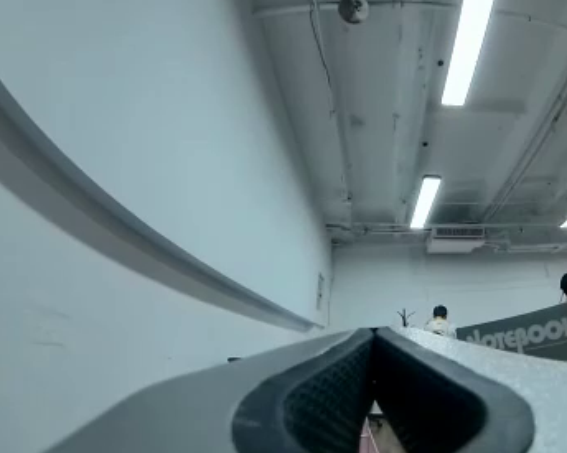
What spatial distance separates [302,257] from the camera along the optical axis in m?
3.07

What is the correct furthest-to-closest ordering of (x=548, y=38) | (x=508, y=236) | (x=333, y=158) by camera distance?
1. (x=508, y=236)
2. (x=333, y=158)
3. (x=548, y=38)

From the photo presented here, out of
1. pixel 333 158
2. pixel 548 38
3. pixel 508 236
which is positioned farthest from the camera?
pixel 508 236

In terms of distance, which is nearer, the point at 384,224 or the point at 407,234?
the point at 384,224

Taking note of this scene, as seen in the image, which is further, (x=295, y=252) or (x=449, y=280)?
(x=449, y=280)

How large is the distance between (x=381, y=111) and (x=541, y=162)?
9.096 ft

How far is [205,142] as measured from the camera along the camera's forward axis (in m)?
1.34

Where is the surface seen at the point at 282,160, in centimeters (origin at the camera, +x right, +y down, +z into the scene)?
(-2.4, -63.1, 239.8)

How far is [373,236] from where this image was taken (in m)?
4.76

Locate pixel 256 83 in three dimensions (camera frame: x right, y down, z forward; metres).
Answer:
(-0.256, -1.068, 1.775)

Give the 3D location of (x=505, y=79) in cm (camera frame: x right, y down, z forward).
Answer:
(209.8, -150.2, 156.2)

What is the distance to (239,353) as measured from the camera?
1.95 meters

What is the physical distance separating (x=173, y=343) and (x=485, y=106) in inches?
133.61

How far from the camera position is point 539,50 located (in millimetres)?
1147

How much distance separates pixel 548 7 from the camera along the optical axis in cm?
81.0

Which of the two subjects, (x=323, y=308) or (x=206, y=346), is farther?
(x=323, y=308)

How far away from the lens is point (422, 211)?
9.461ft

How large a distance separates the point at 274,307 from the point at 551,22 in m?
3.38

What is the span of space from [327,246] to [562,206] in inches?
193.53

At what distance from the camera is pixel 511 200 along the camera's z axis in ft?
10.47

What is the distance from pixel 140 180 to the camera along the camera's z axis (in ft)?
3.24

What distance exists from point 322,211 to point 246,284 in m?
2.45

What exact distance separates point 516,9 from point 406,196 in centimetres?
267.6
